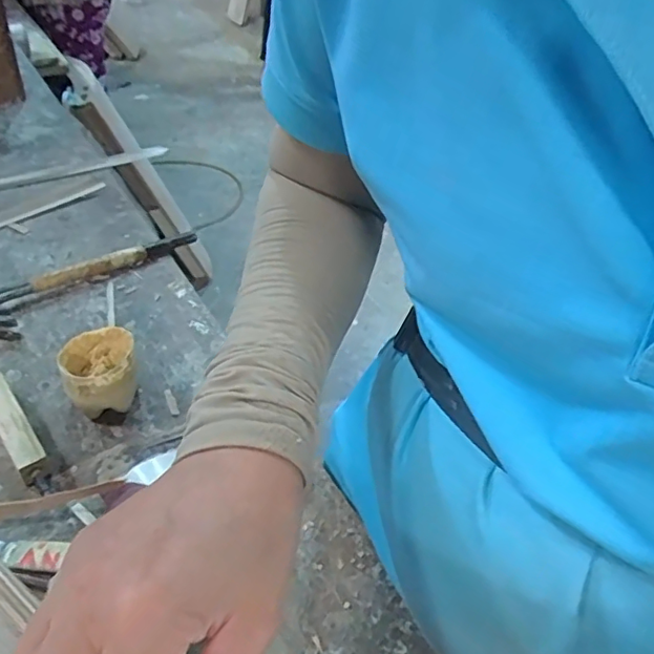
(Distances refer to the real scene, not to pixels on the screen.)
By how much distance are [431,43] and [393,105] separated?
0.027 metres

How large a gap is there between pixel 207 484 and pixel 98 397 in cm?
25.0

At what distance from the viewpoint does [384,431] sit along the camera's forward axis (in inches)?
13.24

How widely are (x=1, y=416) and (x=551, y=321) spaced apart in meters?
0.377

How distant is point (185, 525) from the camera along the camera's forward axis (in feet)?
0.624

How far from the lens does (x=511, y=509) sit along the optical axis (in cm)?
26.2

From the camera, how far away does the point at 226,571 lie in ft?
0.609

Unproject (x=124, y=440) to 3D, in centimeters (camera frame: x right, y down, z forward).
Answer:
(-15.3, 8.6, 43.6)

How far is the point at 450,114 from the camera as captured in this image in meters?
0.192

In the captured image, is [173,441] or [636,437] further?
[173,441]

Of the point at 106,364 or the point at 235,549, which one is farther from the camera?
the point at 106,364

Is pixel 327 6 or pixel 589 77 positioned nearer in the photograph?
pixel 589 77

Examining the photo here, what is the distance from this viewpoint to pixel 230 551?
0.624 feet

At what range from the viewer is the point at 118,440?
43.6 centimetres

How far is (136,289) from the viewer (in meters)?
0.559

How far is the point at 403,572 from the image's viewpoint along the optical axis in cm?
31.7

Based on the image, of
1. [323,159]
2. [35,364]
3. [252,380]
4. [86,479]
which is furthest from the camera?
[35,364]

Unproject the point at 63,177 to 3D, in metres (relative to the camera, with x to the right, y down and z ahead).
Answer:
(-0.319, -0.180, 0.692)

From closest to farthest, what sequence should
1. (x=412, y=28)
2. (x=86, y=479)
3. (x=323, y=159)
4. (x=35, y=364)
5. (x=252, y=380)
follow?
(x=412, y=28) → (x=252, y=380) → (x=323, y=159) → (x=86, y=479) → (x=35, y=364)

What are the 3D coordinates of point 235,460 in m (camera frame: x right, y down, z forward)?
(-0.034, 0.049, 0.214)

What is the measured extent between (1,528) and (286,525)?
26.6 centimetres

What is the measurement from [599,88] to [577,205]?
3.2 centimetres

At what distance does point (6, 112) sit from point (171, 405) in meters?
0.610
